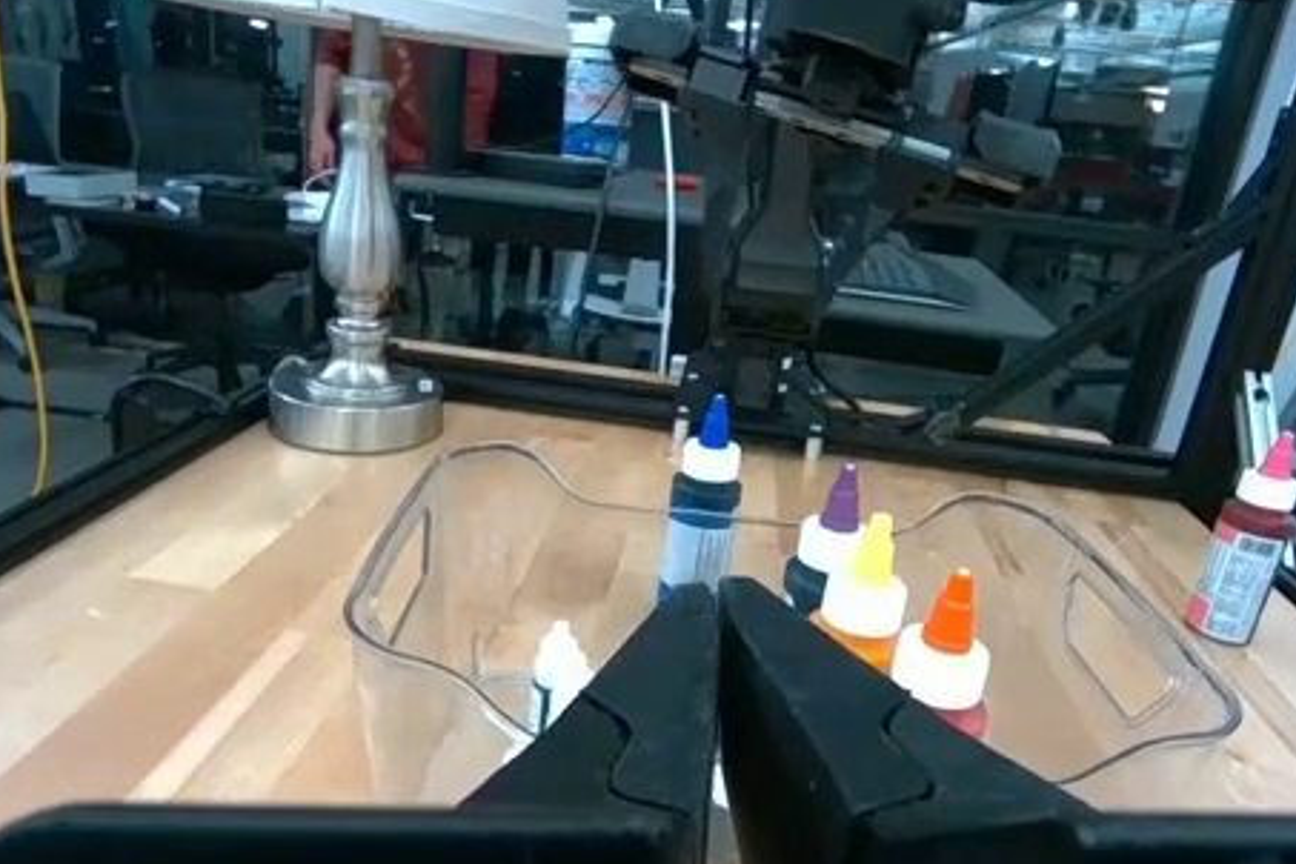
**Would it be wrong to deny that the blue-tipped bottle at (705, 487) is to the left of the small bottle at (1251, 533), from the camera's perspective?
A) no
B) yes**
B)

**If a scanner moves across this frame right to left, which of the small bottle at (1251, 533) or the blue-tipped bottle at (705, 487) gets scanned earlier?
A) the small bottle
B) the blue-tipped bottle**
A)

